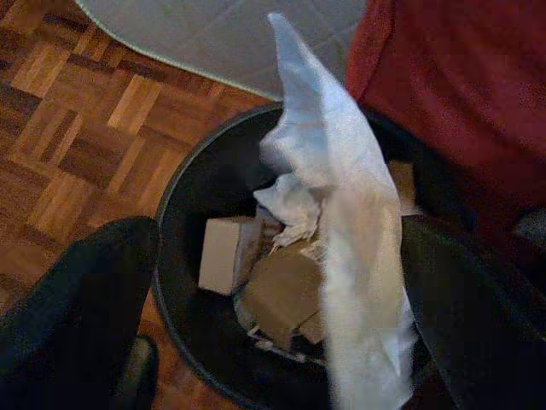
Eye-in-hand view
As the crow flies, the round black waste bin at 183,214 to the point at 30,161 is 20.7 inches.
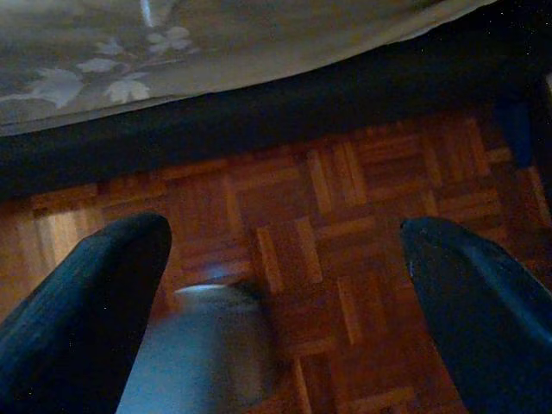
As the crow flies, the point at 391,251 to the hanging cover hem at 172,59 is 20.5 inches.
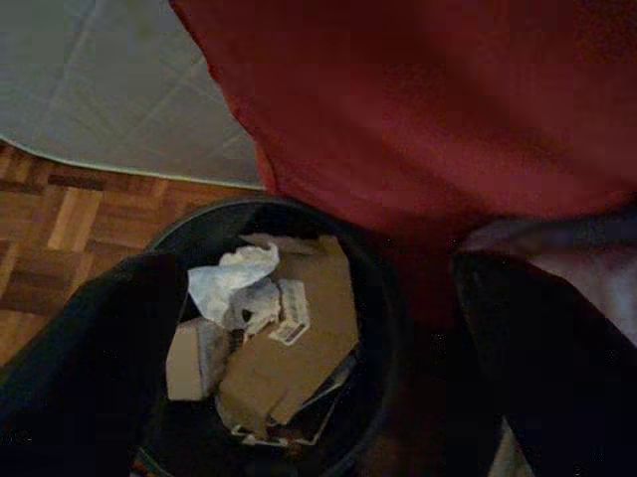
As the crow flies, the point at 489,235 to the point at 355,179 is 5.9 inches.
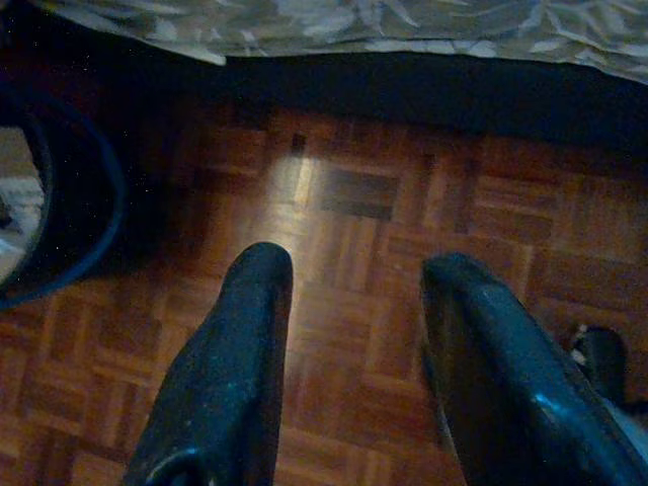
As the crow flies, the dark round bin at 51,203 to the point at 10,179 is 8.2 inches.
